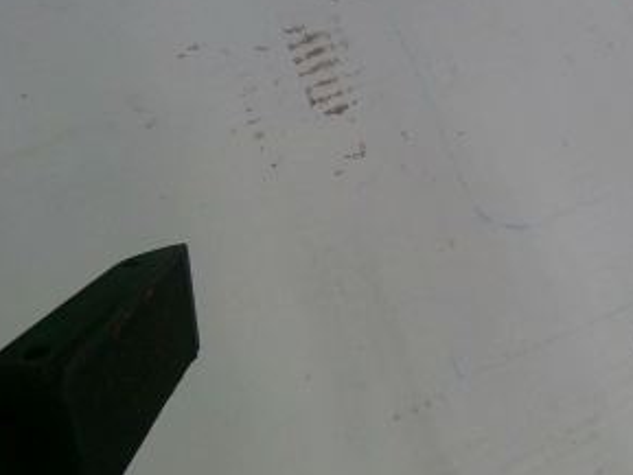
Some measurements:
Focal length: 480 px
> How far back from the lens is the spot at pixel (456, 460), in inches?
roughly 10.8 inches
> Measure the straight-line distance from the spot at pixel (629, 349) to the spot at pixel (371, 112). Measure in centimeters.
roughly 23.0 centimeters
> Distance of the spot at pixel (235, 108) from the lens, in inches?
roughly 12.6 inches
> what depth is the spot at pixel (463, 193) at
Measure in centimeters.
roughly 30.7 centimeters
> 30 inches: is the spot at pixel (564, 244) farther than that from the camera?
no
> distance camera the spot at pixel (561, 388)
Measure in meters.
roughly 0.281 meters
